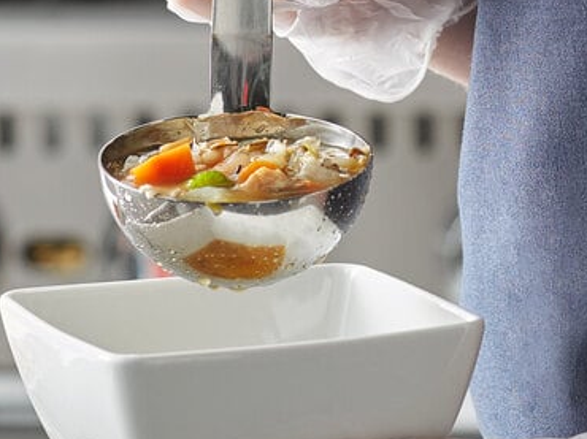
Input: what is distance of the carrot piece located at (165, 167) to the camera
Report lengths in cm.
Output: About 78.8 cm from the camera.
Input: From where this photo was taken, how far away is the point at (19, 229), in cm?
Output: I'd estimate 119.3 cm.
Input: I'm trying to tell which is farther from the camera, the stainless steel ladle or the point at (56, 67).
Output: That would be the point at (56, 67).
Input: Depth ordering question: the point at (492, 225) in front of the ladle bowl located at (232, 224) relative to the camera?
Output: No
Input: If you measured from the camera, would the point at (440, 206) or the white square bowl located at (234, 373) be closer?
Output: The white square bowl located at (234, 373) sits closer.
